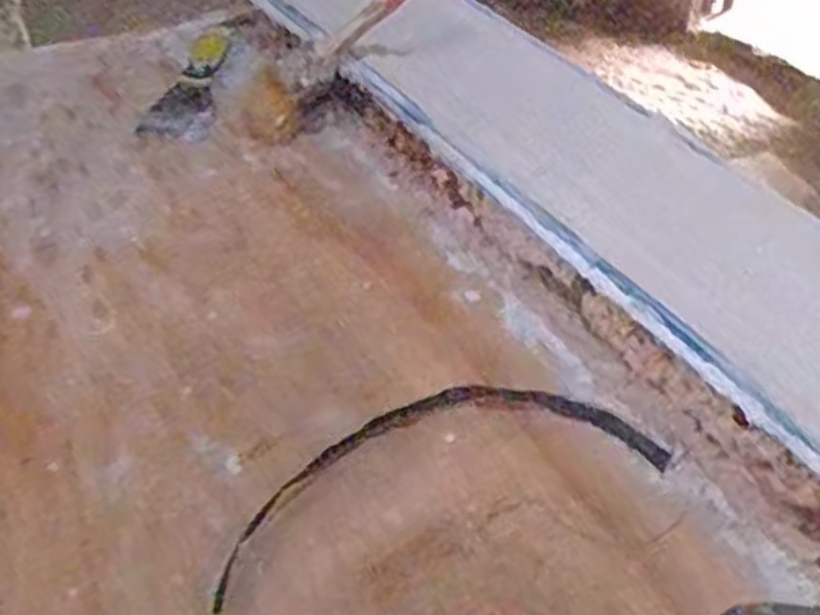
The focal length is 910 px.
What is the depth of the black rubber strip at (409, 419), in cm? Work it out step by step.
Endpoints: (210, 608), (673, 458)
True span ≈ 28.3 cm
Span in the image = √((673 - 210)² + (608 - 458)²) = 487 px
Distance from the camera = focal length × true span / span in the image = 910 × 28.3 / 487 = 52.9 cm
